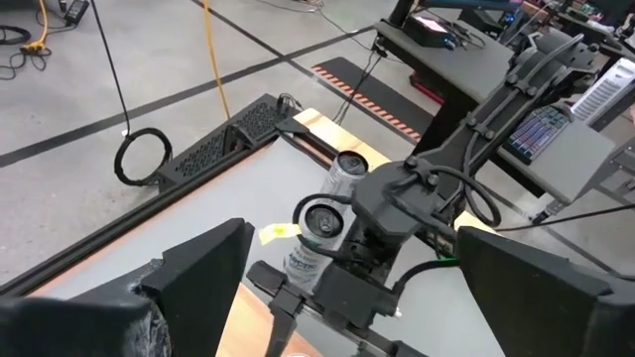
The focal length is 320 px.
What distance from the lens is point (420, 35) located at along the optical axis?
3.303ft

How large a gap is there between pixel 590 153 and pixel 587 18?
8.003 feet

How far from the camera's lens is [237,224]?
0.330ft

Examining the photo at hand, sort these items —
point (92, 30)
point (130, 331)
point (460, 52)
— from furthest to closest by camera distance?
point (92, 30) → point (460, 52) → point (130, 331)

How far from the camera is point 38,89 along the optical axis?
172.9cm

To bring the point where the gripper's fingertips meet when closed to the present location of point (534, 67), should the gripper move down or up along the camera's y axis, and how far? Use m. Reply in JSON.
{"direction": "up", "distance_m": 0.143}

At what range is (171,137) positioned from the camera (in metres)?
1.778

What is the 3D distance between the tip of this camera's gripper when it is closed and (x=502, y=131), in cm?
30.9

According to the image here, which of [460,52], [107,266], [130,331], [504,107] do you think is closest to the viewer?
[130,331]

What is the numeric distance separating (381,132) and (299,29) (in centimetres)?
155.4

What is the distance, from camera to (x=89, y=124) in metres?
1.680

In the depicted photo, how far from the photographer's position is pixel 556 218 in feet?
7.427

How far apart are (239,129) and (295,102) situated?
657 mm

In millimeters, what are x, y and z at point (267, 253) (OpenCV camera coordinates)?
(-88, 120, 535)

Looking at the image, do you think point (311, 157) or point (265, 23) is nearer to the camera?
point (311, 157)

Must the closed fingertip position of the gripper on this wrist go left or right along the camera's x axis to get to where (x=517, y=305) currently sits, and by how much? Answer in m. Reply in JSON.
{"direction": "right", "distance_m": 0.038}

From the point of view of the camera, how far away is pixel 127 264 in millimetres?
456

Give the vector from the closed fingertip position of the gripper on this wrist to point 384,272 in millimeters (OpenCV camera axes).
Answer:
(50, 66, 193)

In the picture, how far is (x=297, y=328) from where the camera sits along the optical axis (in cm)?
46.7

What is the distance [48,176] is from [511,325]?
1.828 metres

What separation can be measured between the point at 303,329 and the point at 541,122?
1014 mm

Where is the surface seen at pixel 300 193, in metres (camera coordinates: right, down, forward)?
(-0.040, 0.025, 0.642)

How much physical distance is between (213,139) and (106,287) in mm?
1041

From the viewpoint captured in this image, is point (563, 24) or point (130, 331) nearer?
point (130, 331)

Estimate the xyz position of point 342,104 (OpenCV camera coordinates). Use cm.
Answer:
(17.8, -60.3, 252.3)

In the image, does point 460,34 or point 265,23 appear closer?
point 460,34

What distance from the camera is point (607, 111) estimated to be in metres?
2.227
